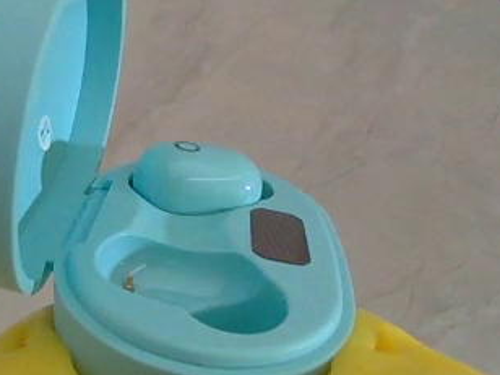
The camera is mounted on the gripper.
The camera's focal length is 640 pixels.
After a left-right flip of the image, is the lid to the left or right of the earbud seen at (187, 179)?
Right.
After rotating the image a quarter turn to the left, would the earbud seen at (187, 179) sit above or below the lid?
Above.
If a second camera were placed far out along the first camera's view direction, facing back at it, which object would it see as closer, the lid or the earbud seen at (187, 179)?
The earbud.
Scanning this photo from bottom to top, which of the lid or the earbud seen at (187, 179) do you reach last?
The lid.
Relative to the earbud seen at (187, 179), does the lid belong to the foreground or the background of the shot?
The foreground.
